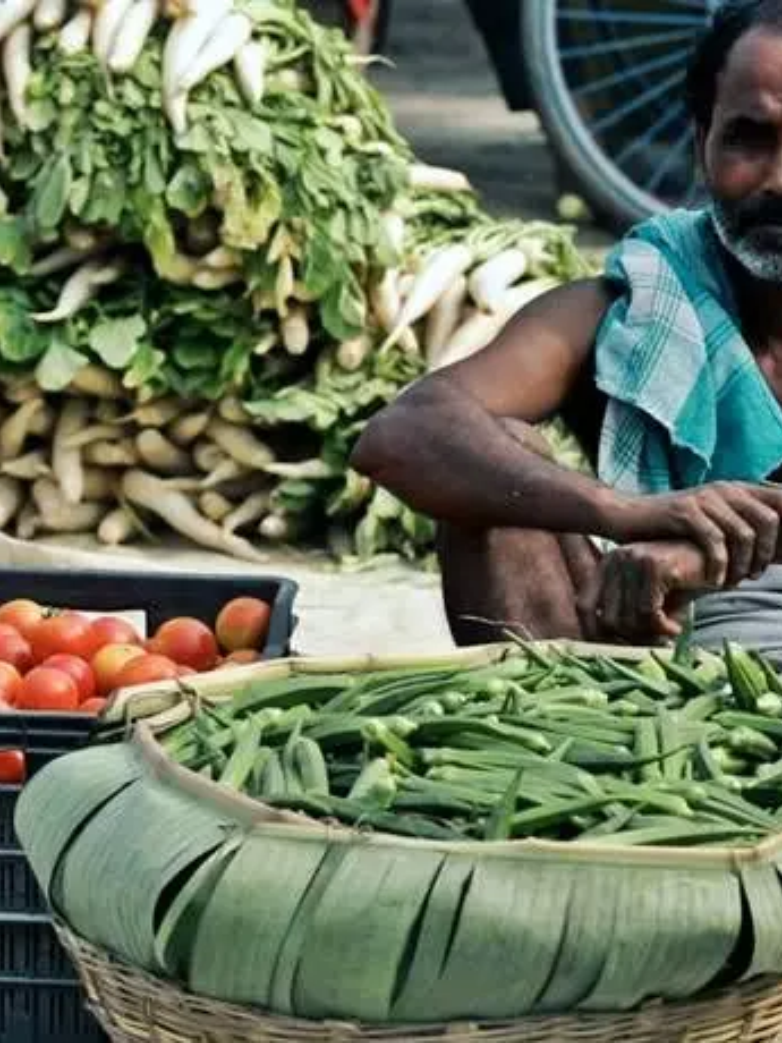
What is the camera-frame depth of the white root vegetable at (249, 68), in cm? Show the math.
Edge pixels: (255, 40), (251, 103)
Actual span parallel to the image plane ≈ 13.3 cm
Span in pixels = √((255 − 251)² + (103 − 40)²) = 63 px
Focal length ≈ 3180 px
Depth = focal length × actual span ÷ span in pixels = 3180 × 13.3 ÷ 63 = 671.3 cm
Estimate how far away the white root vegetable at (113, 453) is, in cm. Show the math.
Edge pixels: (84, 454), (135, 453)
Actual span parallel to the image plane ≈ 10.9 cm
Span in pixels = √((135 − 84)² + (454 − 453)²) = 51 px
Depth = focal length × actual span ÷ span in pixels = 3180 × 10.9 ÷ 51 = 679.6 cm
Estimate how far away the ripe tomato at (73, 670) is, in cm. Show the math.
Edge pixels: (47, 657), (96, 694)
Actual span parallel to the image plane ≈ 8.0 cm
Span in pixels = √((96 − 47)² + (694 − 657)²) = 61 px
Depth = focal length × actual span ÷ span in pixels = 3180 × 8.0 ÷ 61 = 417.0 cm
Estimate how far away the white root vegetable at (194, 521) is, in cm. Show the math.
Edge pixels: (123, 474), (262, 562)
Actual span parallel to the image plane ≈ 34.9 cm
Span in pixels = √((262 − 123)² + (562 − 474)²) = 165 px
Depth = focal length × actual span ÷ span in pixels = 3180 × 34.9 ÷ 165 = 672.6 cm
